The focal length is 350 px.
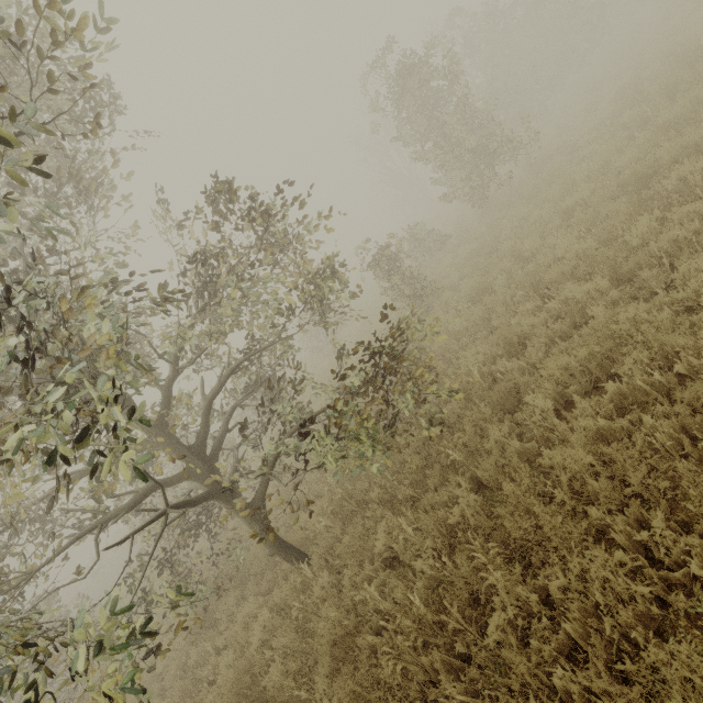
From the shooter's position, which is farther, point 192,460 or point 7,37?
point 192,460

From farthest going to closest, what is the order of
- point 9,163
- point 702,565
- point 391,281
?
point 391,281 → point 702,565 → point 9,163

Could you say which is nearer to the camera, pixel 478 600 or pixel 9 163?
pixel 9 163

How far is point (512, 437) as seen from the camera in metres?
4.90

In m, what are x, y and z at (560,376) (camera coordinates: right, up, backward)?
(2.77, -0.33, -4.66)

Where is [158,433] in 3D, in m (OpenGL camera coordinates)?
(-3.14, -1.33, -5.72)

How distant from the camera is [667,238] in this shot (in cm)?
495

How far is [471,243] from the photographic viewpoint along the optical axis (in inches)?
509

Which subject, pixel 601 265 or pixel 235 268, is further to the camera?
pixel 601 265

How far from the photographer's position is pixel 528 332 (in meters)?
6.11

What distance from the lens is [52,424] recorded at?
7.79ft

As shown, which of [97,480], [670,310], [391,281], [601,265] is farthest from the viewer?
[391,281]

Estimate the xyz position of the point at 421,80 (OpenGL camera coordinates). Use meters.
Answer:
(2.39, 9.29, -12.06)

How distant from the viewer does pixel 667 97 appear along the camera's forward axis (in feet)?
27.0

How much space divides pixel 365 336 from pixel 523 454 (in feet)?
37.4

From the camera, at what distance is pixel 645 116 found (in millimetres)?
8781

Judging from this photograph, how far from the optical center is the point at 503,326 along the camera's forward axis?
6.34 m

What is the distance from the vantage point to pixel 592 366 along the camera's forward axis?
15.1 ft

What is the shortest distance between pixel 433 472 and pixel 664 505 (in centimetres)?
274

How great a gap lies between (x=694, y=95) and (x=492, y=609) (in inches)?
424

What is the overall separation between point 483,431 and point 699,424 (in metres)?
2.24

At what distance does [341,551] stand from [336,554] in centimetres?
46

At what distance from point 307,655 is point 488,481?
12.0ft
